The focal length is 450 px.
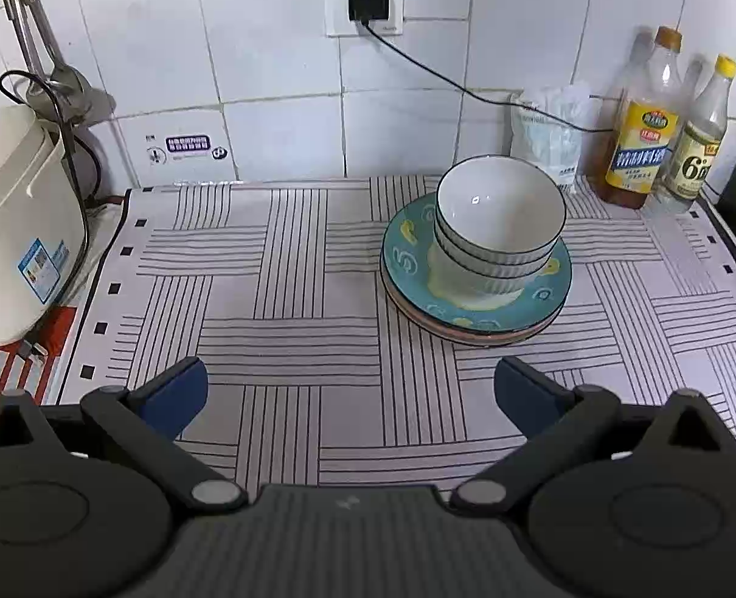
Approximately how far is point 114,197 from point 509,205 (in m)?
0.533

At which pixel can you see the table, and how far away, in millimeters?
(280,306), 465 millimeters

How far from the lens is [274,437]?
380 mm

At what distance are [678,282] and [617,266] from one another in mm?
93

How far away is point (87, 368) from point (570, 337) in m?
0.503

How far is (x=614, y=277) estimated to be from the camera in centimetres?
48.5

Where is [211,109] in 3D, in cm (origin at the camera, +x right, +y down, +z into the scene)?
(-19.1, -23.0, 50.1)

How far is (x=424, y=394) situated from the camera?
406mm

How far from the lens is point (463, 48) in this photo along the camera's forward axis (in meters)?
0.458

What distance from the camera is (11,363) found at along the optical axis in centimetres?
40.7

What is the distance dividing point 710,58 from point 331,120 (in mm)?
561

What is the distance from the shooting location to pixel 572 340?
1.432ft

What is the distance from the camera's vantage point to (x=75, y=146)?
462 mm

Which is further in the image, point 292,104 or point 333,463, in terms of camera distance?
point 292,104

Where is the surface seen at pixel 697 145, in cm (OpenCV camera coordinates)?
(45.1, -19.2, 47.2)

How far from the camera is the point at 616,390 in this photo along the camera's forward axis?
399mm

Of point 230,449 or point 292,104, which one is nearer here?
point 230,449
